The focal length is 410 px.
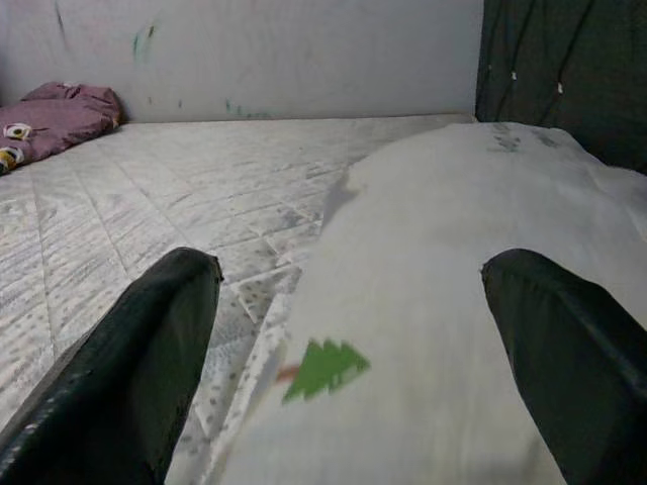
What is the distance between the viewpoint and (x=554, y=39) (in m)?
0.63

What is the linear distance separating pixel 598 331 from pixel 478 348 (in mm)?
134

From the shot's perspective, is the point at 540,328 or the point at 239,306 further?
the point at 239,306

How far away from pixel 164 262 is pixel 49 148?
4.591 ft

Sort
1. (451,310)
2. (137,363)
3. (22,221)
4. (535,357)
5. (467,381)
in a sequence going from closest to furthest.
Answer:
(137,363)
(535,357)
(467,381)
(451,310)
(22,221)

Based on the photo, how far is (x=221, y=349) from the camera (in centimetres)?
43.0

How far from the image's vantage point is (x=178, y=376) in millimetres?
77

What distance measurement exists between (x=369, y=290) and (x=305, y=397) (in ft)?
0.23

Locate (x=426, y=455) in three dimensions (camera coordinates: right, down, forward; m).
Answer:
(0.041, 0.088, 0.168)

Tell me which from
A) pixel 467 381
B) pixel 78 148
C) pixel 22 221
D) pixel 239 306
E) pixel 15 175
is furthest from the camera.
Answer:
pixel 78 148

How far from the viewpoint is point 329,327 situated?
232 mm

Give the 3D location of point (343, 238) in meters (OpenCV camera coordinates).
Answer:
(0.013, 0.001, 0.292)

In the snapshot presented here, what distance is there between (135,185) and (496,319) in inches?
36.79

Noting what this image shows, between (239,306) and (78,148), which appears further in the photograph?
(78,148)

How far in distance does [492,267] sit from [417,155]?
12.29 inches

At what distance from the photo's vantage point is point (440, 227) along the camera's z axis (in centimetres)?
28.6

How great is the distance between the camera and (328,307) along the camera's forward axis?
0.798ft

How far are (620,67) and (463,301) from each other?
39.5 centimetres

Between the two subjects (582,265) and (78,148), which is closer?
(582,265)

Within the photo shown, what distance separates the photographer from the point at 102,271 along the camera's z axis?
57.5cm

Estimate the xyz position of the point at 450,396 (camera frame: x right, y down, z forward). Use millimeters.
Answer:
(55, 70, 182)

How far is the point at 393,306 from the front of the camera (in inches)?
9.04

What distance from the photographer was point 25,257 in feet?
2.06
